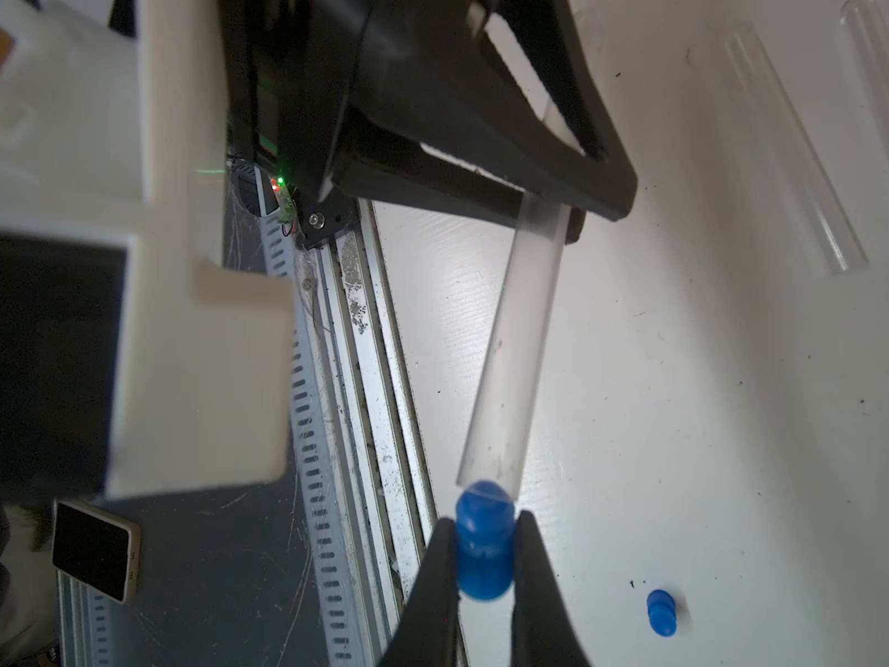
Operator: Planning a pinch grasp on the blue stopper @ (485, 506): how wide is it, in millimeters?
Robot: Close to 13 millimeters.
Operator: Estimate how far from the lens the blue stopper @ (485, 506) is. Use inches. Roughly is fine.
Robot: 3 inches.
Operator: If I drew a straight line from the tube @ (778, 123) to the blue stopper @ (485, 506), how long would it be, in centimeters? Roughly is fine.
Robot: It comes to 26 centimeters.
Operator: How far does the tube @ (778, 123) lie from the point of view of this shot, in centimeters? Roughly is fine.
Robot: Maybe 22 centimeters.
